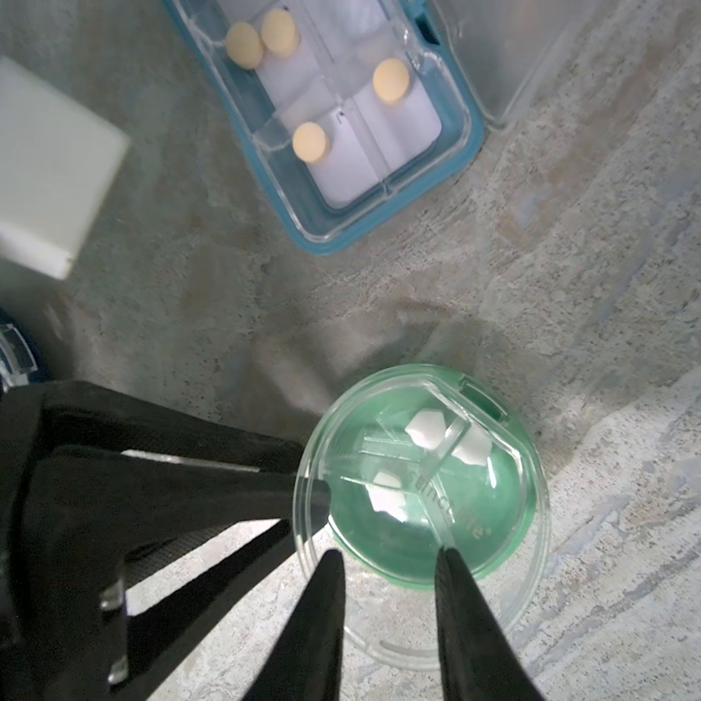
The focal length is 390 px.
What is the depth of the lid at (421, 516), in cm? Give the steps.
Physical span ≈ 7.8 cm
Edge pixels: (312, 436), (496, 571)
Apparent span = √((496 − 312)² + (571 − 436)²) = 228 px
Depth = focal length × physical span ÷ apparent span = 390 × 7.8 ÷ 228 = 13.3 cm
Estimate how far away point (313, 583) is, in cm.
8.0
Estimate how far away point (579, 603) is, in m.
0.15
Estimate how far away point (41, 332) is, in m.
0.17
